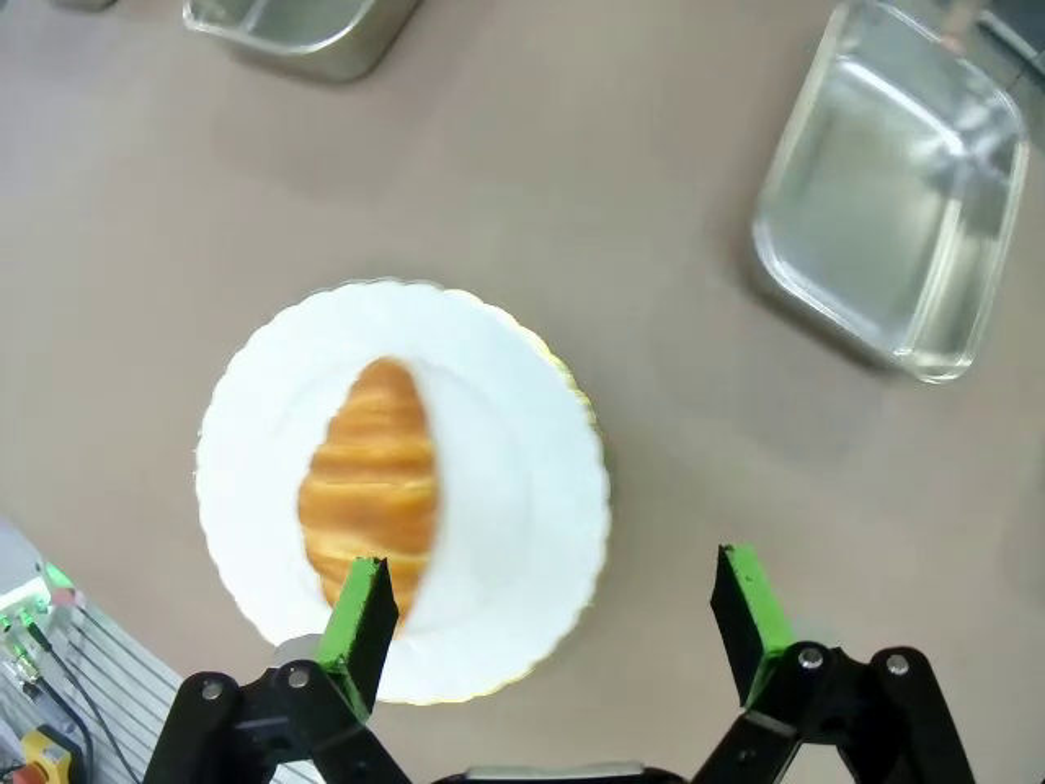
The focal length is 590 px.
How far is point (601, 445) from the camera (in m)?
0.29
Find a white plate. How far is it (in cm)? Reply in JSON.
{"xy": [524, 485], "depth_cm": 28.4}
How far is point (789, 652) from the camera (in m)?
0.09
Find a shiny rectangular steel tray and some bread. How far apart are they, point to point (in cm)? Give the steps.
Shiny rectangular steel tray: pixel (890, 195), depth ~ 27.2 cm
Bread: pixel (368, 497), depth ~ 25.9 cm
Gap across the image ~ 32.0 cm
Depth gap = 27.2 - 25.9 = 1.3 cm
Distance = sqrt(gap across the image**2 + depth gap**2) = sqrt(32.0**2 + 1.3**2) = 32.0 cm
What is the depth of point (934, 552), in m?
0.28
